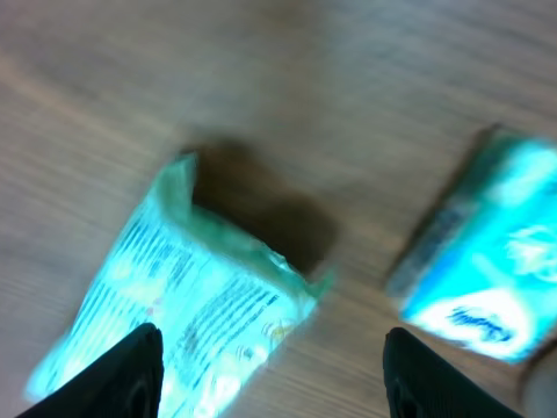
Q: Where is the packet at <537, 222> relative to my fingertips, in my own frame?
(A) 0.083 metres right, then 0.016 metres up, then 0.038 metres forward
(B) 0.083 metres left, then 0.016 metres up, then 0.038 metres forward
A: (A) 0.083 metres right, then 0.016 metres up, then 0.038 metres forward
